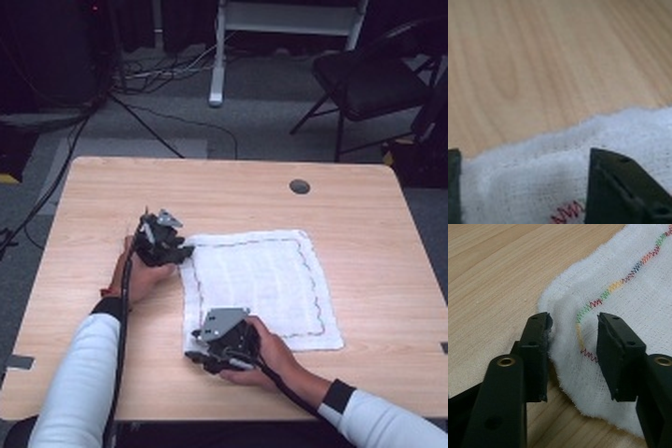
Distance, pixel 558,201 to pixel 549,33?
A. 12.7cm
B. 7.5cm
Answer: B. 7.5cm
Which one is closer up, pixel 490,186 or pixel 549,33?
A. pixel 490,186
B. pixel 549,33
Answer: A. pixel 490,186
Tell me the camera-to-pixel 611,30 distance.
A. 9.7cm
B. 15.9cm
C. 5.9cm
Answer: B. 15.9cm
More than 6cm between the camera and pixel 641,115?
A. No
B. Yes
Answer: B. Yes
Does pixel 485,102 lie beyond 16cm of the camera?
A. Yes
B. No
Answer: B. No
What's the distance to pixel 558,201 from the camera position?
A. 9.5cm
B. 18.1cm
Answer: A. 9.5cm
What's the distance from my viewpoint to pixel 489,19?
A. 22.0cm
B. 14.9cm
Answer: B. 14.9cm
